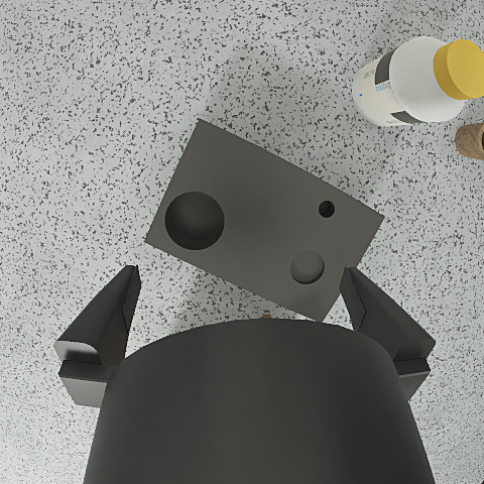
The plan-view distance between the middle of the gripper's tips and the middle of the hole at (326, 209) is 5.6 centimeters.
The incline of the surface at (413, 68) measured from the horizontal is 60°.
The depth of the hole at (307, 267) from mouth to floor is 0.4 centimeters.
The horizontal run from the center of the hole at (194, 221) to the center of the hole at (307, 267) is 7.8 centimeters.
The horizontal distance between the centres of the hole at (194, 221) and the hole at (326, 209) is 8.2 centimeters.
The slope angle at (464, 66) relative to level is 0°.
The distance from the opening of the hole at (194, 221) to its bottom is 2.5 centimeters.
